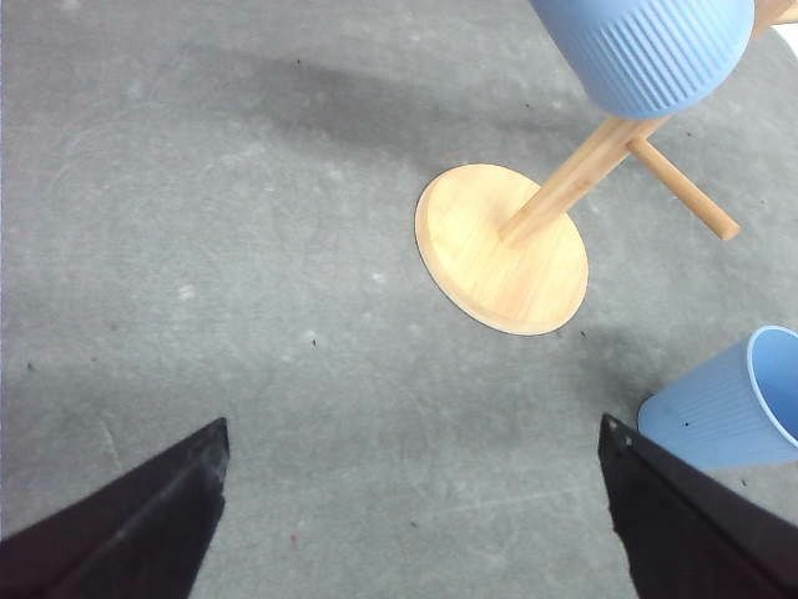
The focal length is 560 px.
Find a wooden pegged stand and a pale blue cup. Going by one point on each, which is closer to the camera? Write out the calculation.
Wooden pegged stand: at (500, 240), depth: about 43.8 cm
Pale blue cup: at (727, 414), depth: about 35.0 cm
Comparison: 35.0 < 43.8
Closer to the camera: pale blue cup
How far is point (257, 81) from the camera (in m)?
0.432
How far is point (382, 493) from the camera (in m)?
0.327
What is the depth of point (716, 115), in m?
0.704
